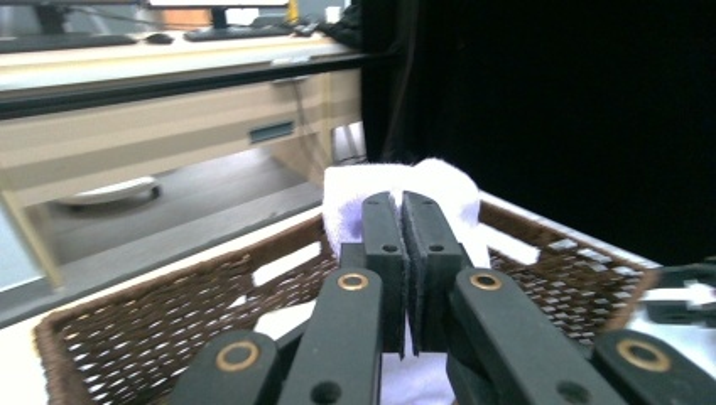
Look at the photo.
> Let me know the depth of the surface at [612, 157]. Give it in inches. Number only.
43.9
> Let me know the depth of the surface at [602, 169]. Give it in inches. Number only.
45.1
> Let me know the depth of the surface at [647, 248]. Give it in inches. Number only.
43.1
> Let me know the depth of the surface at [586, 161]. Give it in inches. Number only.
46.4
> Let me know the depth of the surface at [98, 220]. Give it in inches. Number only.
65.3
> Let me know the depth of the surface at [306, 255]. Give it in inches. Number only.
15.1
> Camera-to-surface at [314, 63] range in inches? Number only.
53.9
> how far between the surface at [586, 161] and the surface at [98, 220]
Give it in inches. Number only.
78.4
